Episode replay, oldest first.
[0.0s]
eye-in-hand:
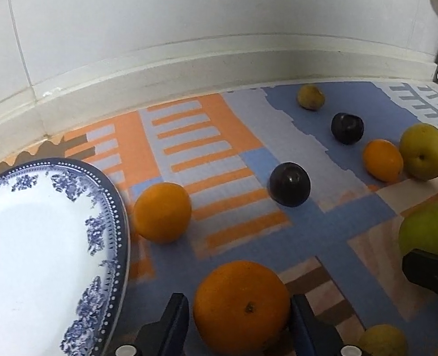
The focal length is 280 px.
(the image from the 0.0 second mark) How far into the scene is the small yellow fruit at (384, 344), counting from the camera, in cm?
about 8.5 centimeters
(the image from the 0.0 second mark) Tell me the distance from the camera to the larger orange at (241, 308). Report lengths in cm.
about 9.3 centimeters
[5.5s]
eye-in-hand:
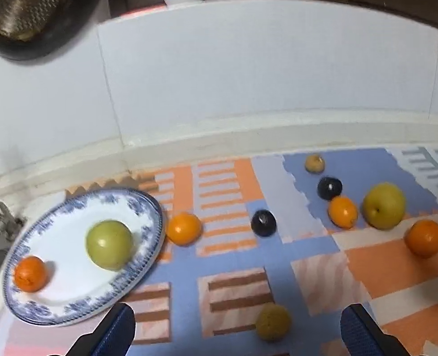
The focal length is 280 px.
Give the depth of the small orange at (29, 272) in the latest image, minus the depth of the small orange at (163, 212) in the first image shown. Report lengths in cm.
8.2 centimeters
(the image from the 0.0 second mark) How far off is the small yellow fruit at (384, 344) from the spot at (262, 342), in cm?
about 5.4 centimeters
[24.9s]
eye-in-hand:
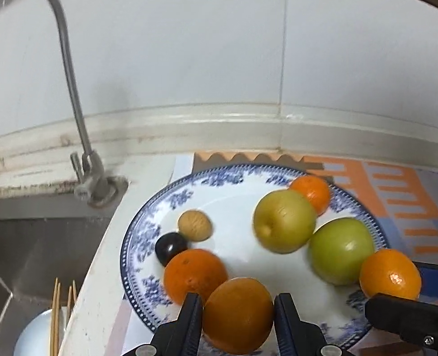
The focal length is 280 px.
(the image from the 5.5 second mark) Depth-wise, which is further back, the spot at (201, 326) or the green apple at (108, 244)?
the green apple at (108, 244)
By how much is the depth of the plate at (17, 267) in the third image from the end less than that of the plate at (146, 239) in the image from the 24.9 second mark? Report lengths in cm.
7.7 centimeters
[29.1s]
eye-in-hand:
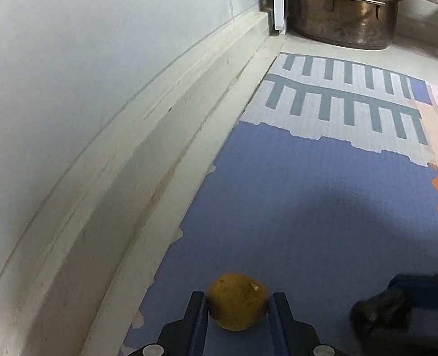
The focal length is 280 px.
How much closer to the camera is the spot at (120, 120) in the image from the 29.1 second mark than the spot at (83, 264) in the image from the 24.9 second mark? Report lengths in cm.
16.3 centimeters
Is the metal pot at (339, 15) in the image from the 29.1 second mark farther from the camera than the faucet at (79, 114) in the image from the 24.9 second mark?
yes
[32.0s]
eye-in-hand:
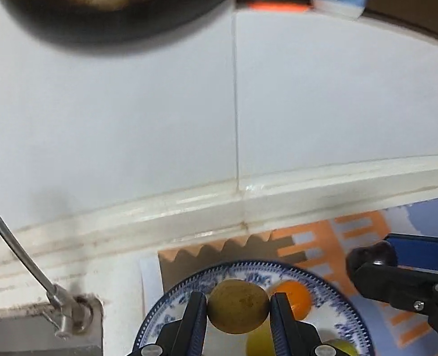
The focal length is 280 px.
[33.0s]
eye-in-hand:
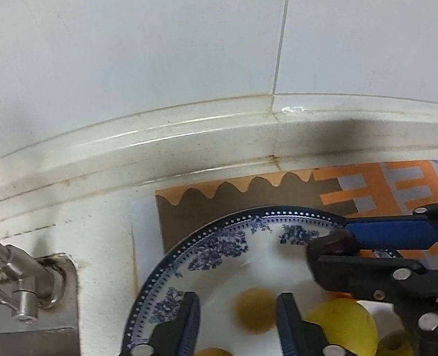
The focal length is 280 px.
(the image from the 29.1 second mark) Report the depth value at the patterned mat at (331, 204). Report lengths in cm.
about 16.5 centimeters
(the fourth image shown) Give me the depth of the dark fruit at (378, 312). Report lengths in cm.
about 9.4 centimeters
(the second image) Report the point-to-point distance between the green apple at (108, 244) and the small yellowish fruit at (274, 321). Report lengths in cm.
about 15.8 centimeters
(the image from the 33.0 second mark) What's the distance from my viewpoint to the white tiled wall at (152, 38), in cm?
about 16.4 centimeters
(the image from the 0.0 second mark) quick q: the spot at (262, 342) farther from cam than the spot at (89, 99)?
no
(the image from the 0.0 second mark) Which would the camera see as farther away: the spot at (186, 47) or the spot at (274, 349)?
the spot at (186, 47)
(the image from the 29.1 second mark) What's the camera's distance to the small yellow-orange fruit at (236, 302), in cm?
about 10.7 centimeters
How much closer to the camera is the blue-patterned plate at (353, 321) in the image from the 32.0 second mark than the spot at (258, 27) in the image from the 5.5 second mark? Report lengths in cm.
14.9 centimeters
